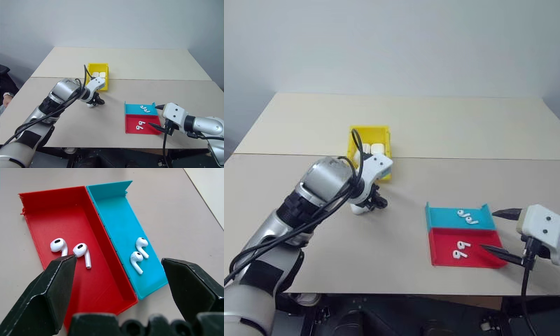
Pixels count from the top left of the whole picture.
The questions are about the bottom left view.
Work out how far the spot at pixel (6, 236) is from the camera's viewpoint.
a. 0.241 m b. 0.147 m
b
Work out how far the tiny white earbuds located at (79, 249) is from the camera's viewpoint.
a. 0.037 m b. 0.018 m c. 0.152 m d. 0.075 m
c
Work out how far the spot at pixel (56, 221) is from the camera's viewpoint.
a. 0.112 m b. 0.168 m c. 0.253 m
b
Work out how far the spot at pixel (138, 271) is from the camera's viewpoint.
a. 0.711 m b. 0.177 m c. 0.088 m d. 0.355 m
b
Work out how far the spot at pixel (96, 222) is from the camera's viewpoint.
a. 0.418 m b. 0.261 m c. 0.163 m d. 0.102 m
c
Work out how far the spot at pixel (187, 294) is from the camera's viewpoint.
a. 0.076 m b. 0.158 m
a
